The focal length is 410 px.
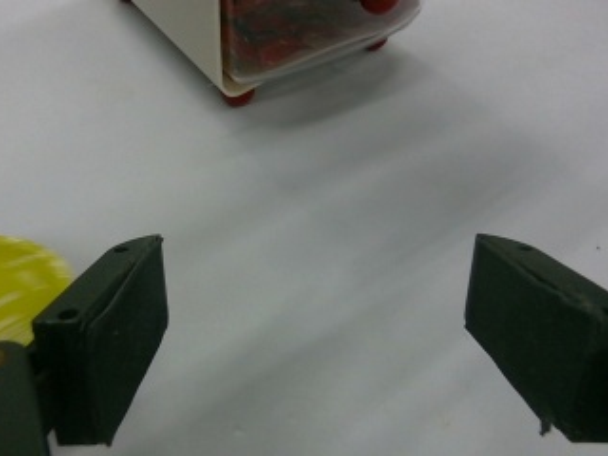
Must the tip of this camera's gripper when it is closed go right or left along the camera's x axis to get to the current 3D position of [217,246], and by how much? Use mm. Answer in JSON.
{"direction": "left", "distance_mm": 37}

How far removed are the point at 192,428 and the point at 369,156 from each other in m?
0.132

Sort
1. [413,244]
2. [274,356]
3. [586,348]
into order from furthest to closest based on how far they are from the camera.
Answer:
1. [413,244]
2. [274,356]
3. [586,348]

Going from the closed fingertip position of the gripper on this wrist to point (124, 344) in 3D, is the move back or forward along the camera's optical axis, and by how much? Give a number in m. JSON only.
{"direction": "back", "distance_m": 0.040}

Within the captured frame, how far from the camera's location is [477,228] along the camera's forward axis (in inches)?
6.82

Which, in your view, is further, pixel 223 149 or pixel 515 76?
pixel 515 76

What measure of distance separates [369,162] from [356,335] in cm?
8.3

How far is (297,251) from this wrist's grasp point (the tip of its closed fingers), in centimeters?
4.4

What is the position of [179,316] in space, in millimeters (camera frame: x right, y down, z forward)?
(-42, 30, 137)

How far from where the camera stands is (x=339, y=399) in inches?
5.01

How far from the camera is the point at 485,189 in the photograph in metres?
0.187

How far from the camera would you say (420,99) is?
0.220m

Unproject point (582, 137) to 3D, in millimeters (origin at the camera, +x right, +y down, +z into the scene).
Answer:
(142, -46, 216)

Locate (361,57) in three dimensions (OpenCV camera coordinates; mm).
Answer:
(33, -97, 237)

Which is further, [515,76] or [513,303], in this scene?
[515,76]

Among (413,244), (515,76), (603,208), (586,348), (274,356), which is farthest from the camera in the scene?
(515,76)

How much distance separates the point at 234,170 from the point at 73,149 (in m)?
0.072

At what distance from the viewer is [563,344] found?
0.071m

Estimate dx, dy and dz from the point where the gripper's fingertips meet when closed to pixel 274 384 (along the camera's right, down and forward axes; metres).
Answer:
(-0.014, 0.041, 0.014)

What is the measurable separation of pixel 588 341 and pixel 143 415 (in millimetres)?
112

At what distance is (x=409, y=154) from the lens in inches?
7.65

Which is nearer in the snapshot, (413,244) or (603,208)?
(413,244)

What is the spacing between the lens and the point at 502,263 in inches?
3.38

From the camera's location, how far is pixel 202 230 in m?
0.158

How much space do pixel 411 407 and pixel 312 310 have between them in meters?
0.043

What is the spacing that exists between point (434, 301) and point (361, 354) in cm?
3.5

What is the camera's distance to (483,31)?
268 millimetres
